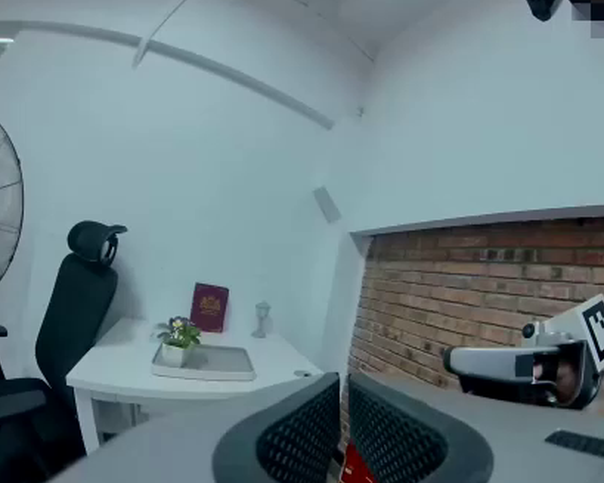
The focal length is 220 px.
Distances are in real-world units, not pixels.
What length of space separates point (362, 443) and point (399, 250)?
1.072 metres

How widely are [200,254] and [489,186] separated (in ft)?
4.031

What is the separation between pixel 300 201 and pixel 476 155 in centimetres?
89.9

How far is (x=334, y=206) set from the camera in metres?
1.219

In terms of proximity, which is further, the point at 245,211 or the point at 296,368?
the point at 245,211

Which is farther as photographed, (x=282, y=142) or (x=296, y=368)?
(x=282, y=142)

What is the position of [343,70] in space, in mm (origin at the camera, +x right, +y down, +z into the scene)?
(252, -1240, 1399)

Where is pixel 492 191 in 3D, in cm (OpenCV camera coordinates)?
(63.5, -19.0, 59.0)

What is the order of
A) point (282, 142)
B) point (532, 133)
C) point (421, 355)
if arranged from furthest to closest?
1. point (282, 142)
2. point (421, 355)
3. point (532, 133)

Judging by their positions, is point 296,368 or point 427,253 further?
point 427,253

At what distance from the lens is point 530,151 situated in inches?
19.17

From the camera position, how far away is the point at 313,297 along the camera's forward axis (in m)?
1.253

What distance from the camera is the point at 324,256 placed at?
1277mm

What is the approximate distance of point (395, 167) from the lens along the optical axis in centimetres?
104.6

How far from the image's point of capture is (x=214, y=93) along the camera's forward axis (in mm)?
1082

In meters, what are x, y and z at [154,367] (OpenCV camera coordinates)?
(-0.411, 0.323, 0.506)

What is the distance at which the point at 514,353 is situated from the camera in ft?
0.373

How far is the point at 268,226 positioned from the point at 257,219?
0.216 ft

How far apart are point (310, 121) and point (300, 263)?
880 millimetres

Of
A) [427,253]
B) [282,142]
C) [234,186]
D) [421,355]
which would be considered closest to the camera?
[421,355]

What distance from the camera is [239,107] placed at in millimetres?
1142

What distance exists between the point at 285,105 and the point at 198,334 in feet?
4.197

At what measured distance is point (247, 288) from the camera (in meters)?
1.118
